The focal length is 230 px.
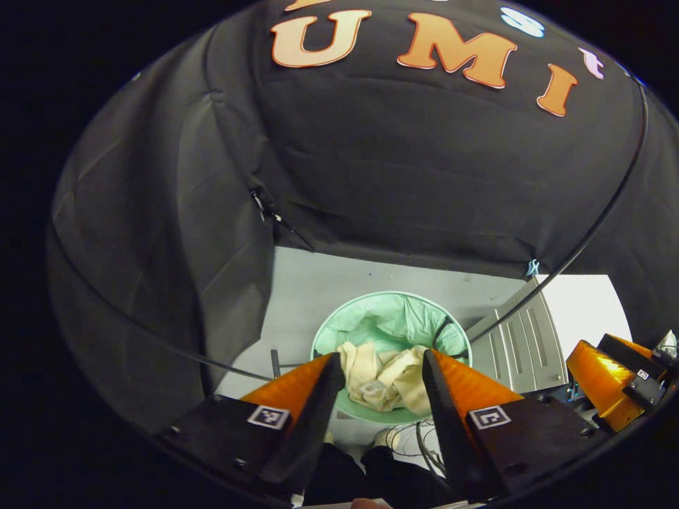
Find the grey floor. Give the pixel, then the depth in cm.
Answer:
[312,283], 124.9 cm

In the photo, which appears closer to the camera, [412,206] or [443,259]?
[412,206]

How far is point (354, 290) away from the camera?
120.7 cm

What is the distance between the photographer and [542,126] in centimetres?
41.6

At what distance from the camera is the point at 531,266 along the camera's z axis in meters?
0.993

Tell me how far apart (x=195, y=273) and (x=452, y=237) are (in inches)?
45.46

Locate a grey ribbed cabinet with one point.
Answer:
(518, 346)

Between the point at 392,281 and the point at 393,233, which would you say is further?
the point at 392,281

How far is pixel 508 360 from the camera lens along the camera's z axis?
0.515 metres

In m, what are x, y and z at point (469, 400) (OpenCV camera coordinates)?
(0.054, 0.076, 0.068)

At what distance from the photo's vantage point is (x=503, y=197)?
730mm

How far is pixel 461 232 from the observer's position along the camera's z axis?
3.124ft

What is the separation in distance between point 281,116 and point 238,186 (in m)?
0.378

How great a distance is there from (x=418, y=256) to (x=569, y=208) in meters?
0.886

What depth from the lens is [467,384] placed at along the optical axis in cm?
8.3

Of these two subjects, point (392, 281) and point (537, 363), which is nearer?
point (537, 363)

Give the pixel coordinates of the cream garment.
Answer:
(383,378)

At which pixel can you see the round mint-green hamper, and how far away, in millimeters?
(355, 322), 637 millimeters

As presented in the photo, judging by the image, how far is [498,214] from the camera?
2.649 ft

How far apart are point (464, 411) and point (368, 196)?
0.918m

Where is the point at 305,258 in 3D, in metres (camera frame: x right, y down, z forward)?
(-0.208, 0.026, 1.347)
